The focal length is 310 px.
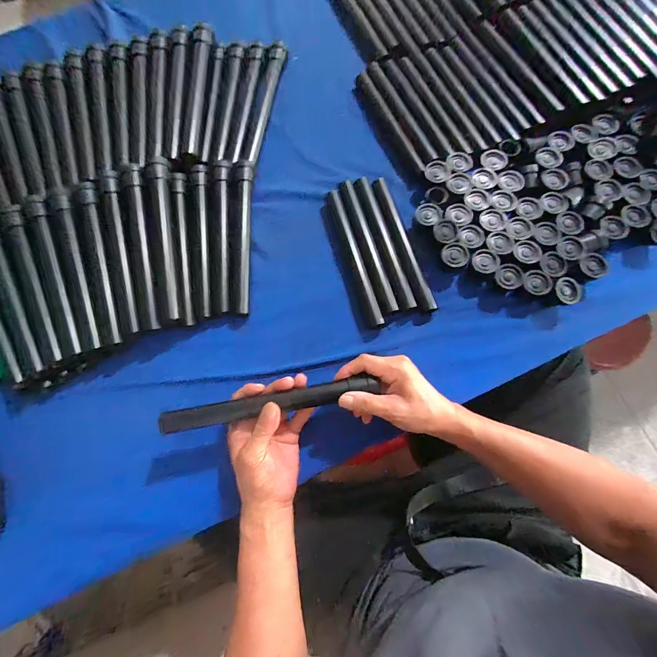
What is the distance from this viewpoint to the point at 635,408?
3.419ft

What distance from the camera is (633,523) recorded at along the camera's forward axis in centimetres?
28.8

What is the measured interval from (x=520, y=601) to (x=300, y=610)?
21.7 cm

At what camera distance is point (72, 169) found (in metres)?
0.477

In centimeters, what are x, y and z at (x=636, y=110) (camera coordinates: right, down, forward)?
(44.6, -31.6, 45.3)

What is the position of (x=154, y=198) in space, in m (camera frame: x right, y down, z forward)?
(-0.246, -0.184, 0.443)

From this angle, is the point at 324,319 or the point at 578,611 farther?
the point at 324,319

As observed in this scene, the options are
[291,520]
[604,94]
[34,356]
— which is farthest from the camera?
[604,94]

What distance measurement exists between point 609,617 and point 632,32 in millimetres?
771

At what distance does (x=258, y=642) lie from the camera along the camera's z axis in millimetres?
304

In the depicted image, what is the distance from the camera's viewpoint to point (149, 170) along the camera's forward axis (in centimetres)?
45.4

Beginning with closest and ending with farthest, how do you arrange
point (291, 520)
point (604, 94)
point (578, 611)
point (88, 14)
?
1. point (578, 611)
2. point (291, 520)
3. point (604, 94)
4. point (88, 14)

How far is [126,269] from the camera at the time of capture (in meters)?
0.430

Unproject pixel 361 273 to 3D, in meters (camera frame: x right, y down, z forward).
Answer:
(0.047, -0.078, 0.445)

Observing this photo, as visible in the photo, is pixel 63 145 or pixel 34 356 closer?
pixel 34 356

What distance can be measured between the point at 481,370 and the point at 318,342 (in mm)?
234

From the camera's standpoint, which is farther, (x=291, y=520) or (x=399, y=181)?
(x=399, y=181)

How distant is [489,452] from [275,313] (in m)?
0.317

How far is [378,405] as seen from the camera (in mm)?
338

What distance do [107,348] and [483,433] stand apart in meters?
0.476

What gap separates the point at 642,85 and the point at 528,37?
0.601 ft

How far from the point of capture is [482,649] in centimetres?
24.1

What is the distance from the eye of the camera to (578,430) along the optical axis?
498 millimetres
